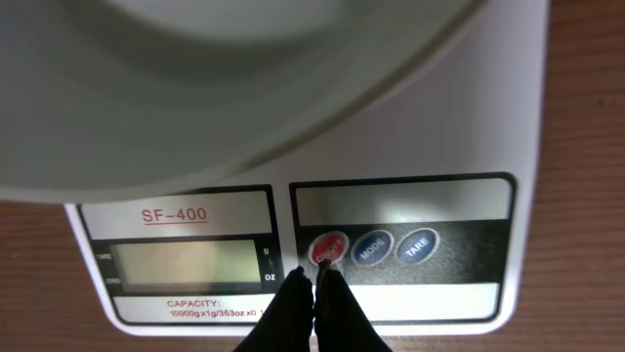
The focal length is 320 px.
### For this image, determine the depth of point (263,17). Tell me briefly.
Along the camera's viewing axis, point (263,17) is 3.7 in out.

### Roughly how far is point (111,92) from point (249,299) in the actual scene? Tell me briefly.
In the real scene, point (111,92) and point (249,299) are separated by 3.2 in, point to point.

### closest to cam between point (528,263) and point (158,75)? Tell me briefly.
Of point (528,263) and point (158,75), the lower depth value goes to point (158,75).

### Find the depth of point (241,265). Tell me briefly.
Seen from the camera, point (241,265) lies at a depth of 4.3 in.

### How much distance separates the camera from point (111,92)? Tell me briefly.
The depth of point (111,92) is 3.7 in.

